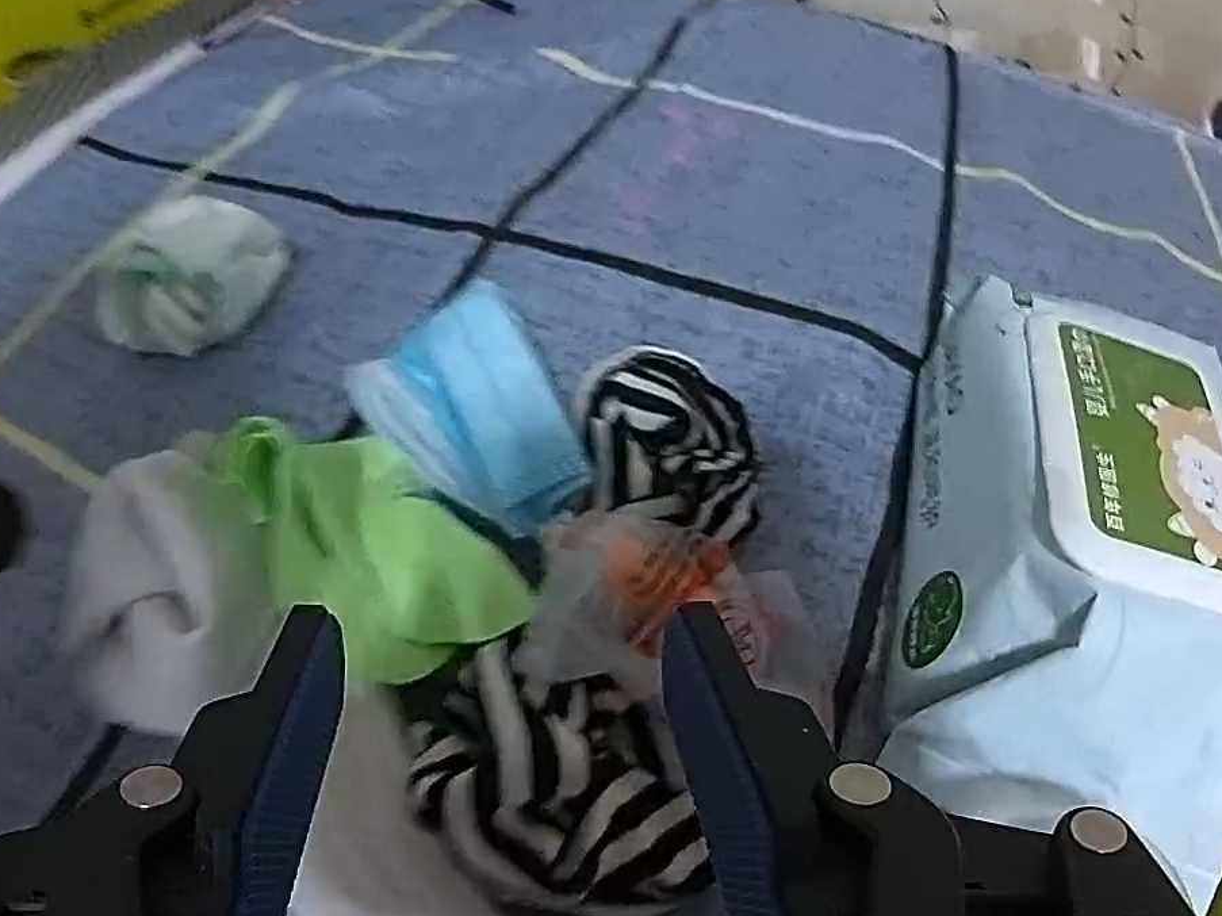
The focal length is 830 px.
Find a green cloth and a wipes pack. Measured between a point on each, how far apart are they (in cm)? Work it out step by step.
Green cloth: pixel (360, 537), depth: about 19.1 cm
Wipes pack: pixel (1090, 640), depth: about 12.4 cm
Offset in the image plane: about 14.4 cm
Depth offset = 19.1 - 12.4 = 6.7 cm
Total distance = sqrt(offset in the image plane^2 + depth offset^2) = sqrt(14.4^2 + 6.7^2) = 15.9 cm
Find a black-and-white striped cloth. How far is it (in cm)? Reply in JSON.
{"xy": [555, 793], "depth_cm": 14.1}
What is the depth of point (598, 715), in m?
0.15
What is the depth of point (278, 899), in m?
0.07
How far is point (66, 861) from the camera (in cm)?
6.2
